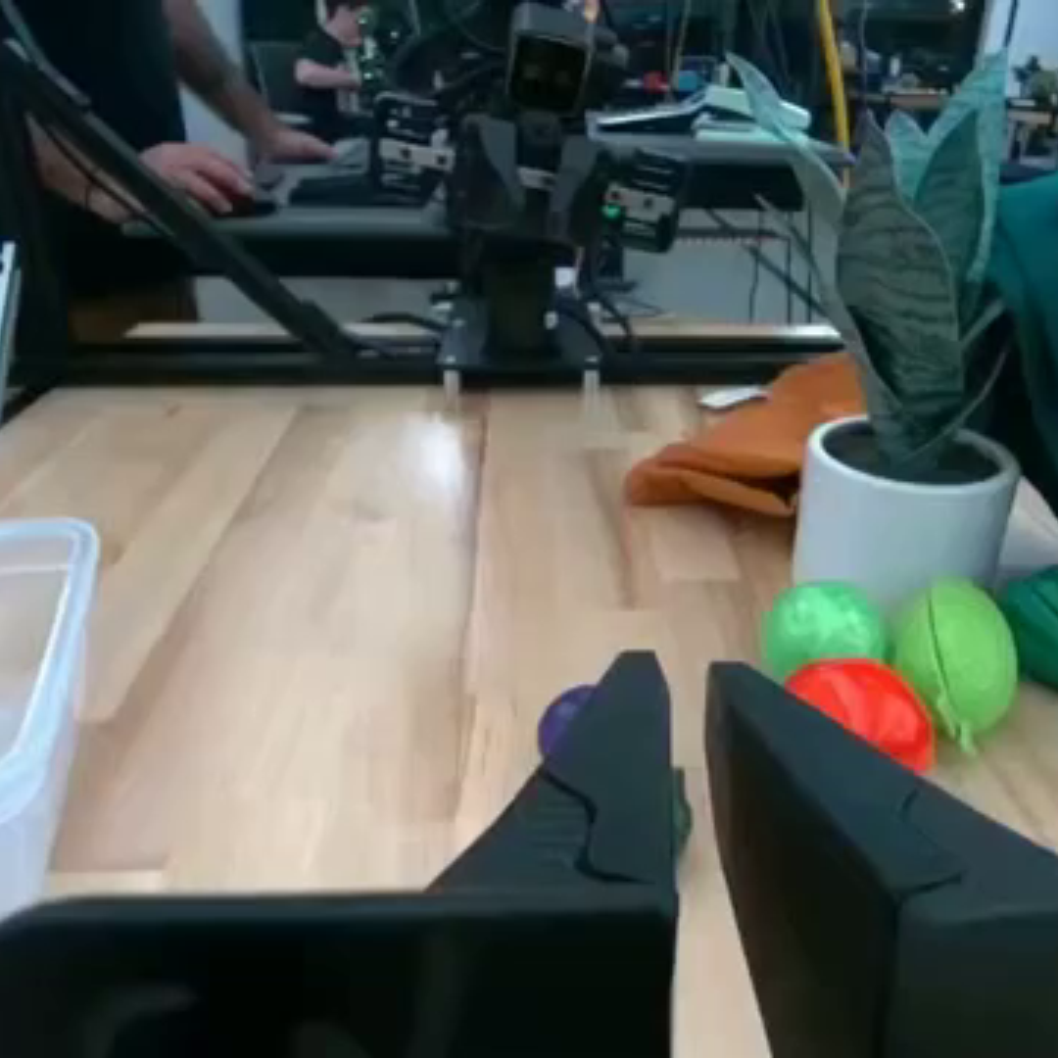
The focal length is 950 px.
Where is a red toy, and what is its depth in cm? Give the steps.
Position in the image: (850, 689)
Edge pixels: (814, 663), (934, 743)
Size in pixels = sqrt((934 - 814)**2 + (743 - 663)**2) = 144 px
Real size ~ 4.7 cm
Distance = focal length * real size / size in pixels = 950 * 4.7 / 144 = 31.0 cm
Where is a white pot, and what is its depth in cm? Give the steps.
Position in the image: (894, 533)
Edge pixels: (801, 504), (1002, 531)
Size in pixels = sqrt((1002 - 801)**2 + (531 - 504)**2) = 203 px
Real size ~ 8.9 cm
Distance = focal length * real size / size in pixels = 950 * 8.9 / 203 = 41.7 cm
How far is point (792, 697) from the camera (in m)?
0.09
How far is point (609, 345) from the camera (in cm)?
78.7
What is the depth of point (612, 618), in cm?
45.3
